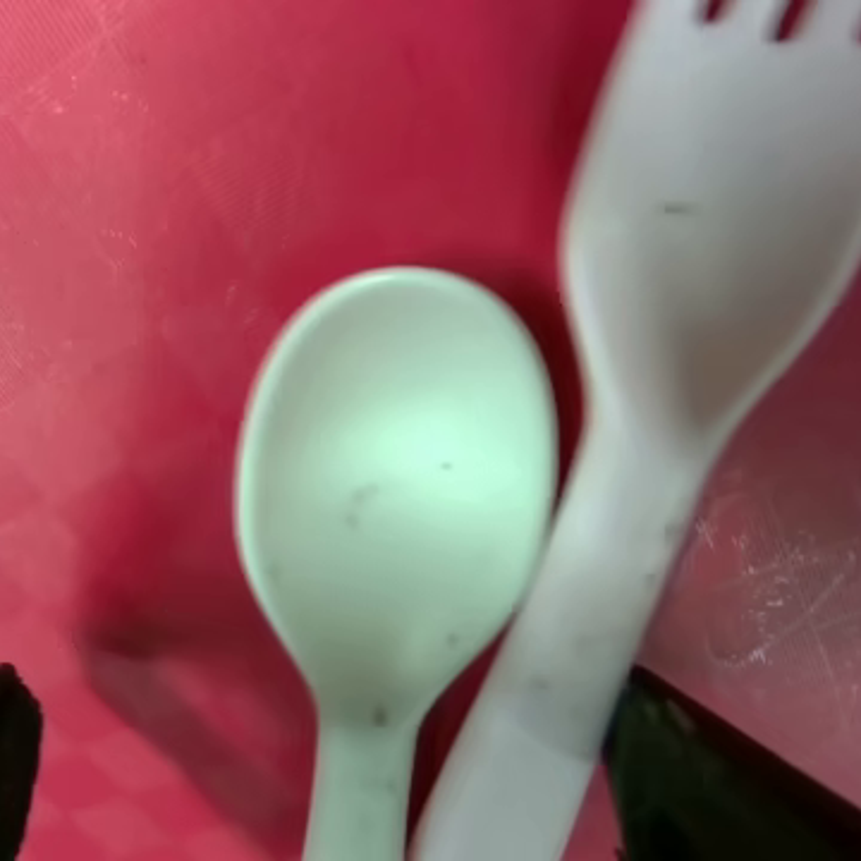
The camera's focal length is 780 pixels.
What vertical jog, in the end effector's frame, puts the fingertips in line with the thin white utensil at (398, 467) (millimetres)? Up by 34 millimeters.
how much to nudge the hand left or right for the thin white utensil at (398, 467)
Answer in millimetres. Right by 9 millimeters.
